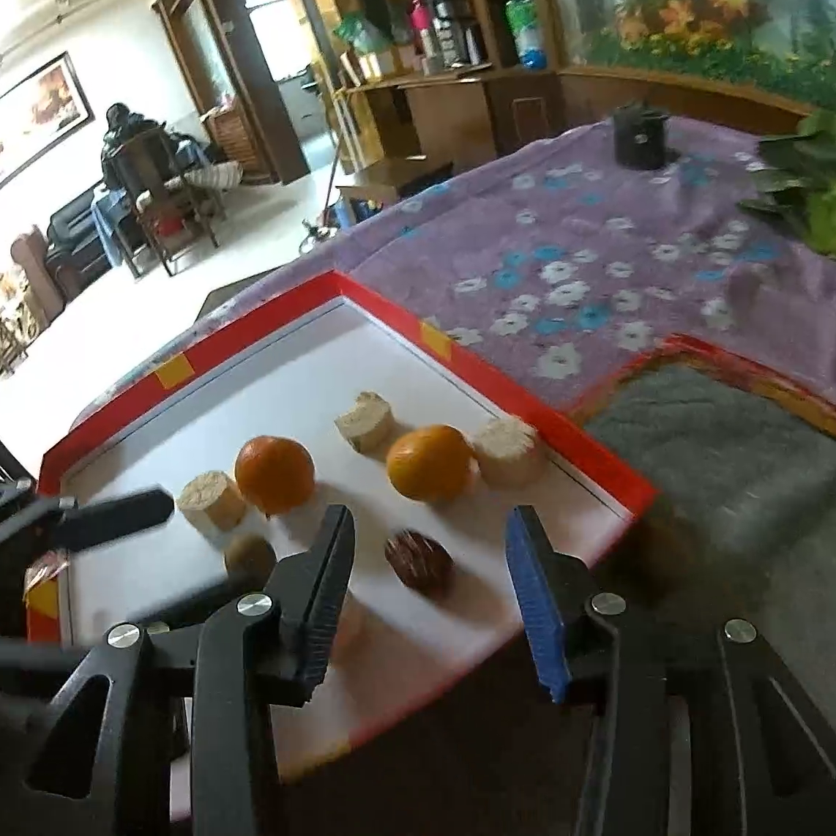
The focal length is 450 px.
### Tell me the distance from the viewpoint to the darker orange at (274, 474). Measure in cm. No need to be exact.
~17 centimetres

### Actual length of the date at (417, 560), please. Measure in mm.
~29 millimetres

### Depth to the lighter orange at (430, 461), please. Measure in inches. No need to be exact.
~7 inches

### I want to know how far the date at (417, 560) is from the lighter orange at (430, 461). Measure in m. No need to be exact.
~0.04 metres

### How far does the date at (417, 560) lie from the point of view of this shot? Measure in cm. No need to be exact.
~15 centimetres

